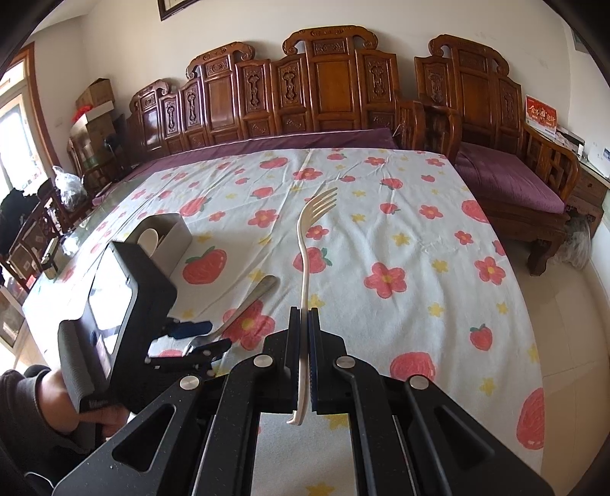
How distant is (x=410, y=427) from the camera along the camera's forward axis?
5.4cm

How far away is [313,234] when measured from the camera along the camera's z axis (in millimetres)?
369

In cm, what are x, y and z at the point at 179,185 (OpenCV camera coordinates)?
(-37.7, -21.9, 62.1)

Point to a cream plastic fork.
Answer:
(305, 269)

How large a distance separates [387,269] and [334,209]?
6.33 inches

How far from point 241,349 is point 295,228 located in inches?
8.46

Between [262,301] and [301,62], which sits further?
[301,62]

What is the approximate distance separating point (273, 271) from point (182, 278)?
0.154 m

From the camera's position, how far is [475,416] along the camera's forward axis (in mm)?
146

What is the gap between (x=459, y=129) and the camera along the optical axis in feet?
1.757

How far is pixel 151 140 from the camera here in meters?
1.423

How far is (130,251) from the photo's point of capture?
0.140 meters

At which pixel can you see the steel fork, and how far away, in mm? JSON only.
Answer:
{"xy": [244, 305], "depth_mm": 290}

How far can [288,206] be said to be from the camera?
43.8 cm

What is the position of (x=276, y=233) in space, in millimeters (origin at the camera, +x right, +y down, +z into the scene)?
(-44, -39, 383)

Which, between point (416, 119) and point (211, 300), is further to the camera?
point (416, 119)

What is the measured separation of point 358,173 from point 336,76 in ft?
2.958

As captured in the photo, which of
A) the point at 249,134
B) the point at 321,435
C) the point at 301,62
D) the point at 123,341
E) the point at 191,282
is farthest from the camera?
the point at 249,134

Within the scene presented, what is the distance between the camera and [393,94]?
94.4 centimetres
